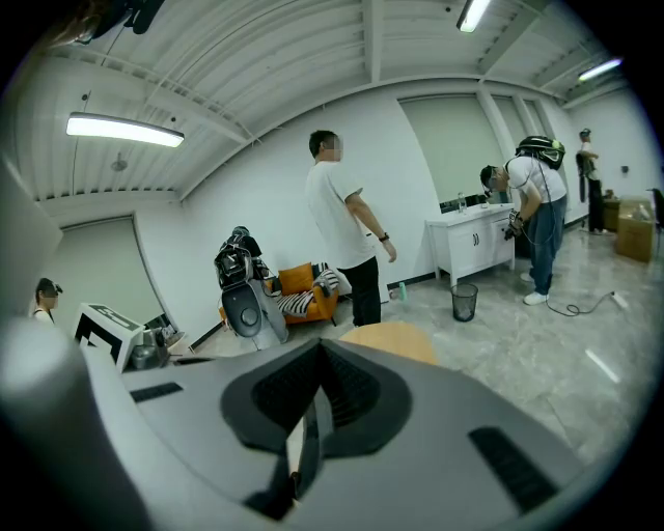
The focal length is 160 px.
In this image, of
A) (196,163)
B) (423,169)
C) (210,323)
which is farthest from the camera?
(210,323)

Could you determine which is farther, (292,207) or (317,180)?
(292,207)

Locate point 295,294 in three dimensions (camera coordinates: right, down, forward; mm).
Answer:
(-394, 369, 1992)

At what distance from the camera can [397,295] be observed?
1.73 metres

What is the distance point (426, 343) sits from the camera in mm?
558

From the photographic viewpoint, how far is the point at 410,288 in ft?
5.77

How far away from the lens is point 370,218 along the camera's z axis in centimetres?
81.9

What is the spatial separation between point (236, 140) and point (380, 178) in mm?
1875

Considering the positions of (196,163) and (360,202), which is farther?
(196,163)

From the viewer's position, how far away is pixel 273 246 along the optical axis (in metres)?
2.10

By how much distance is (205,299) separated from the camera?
2.35 meters

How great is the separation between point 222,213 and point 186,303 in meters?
1.57

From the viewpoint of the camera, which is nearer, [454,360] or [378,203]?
[454,360]

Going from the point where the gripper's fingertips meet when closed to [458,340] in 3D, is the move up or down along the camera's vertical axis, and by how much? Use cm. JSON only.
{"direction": "down", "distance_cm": 47.8}

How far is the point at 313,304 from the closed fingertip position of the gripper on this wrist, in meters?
1.52

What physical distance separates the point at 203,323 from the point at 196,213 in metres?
1.94

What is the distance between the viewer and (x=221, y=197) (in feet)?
6.82

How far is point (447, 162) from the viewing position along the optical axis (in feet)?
4.76

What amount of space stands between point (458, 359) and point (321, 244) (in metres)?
1.74

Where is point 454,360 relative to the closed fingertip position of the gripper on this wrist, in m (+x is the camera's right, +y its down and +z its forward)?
(0.821, 0.545, 0.625)

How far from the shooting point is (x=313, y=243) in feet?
6.46

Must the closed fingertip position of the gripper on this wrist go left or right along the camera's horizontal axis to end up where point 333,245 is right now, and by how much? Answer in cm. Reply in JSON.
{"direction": "right", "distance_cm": 5.7}

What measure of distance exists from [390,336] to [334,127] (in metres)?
2.19

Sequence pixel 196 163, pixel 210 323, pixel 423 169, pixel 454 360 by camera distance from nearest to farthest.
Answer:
pixel 454 360 < pixel 423 169 < pixel 196 163 < pixel 210 323

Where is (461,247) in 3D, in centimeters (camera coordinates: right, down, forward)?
(129.2, -17.4, 121.8)

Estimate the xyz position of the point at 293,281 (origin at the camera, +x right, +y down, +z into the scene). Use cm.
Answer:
(-42.5, 20.9, 201.7)

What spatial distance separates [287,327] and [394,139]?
2.62 metres
